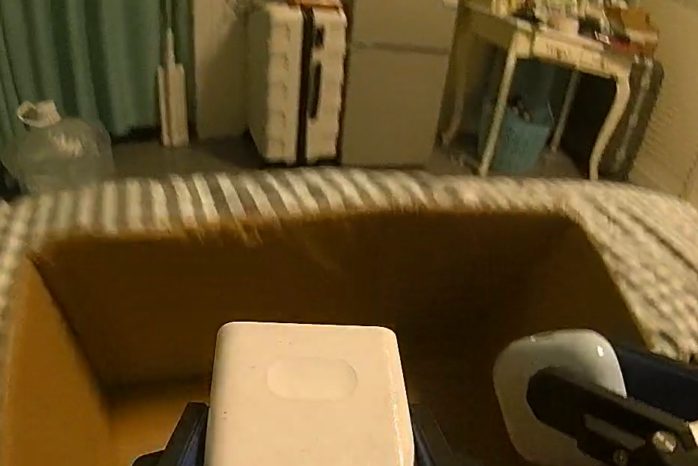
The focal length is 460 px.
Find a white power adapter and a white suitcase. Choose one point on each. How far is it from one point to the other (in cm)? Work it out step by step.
White power adapter: pixel (308, 422), depth ~ 10.2 cm
White suitcase: pixel (296, 45), depth ~ 135.2 cm
Difference in the image plane ~ 84.9 cm
Depth difference = 135.2 - 10.2 = 125.0 cm
Straight-line distance = sqrt(difference in the image plane**2 + depth difference**2) = sqrt(84.9**2 + 125.0**2) = 151.1 cm
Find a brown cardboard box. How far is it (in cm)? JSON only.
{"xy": [112, 320], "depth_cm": 16.5}
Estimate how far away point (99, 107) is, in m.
1.788
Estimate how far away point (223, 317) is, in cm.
18.2
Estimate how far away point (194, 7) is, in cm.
155.5
